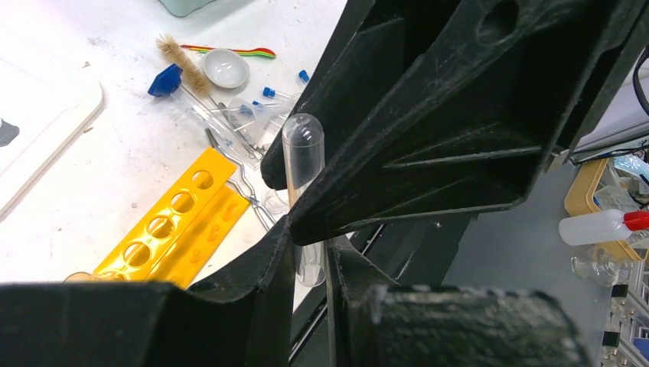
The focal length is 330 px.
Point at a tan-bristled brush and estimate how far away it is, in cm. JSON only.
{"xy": [194, 78], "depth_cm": 46.0}
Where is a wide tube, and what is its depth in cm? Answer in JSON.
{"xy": [303, 133], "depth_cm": 9.9}
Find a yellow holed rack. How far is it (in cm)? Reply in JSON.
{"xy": [165, 250], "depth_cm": 31.7}
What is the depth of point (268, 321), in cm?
7.0
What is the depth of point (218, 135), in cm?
45.7
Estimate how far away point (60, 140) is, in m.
0.381
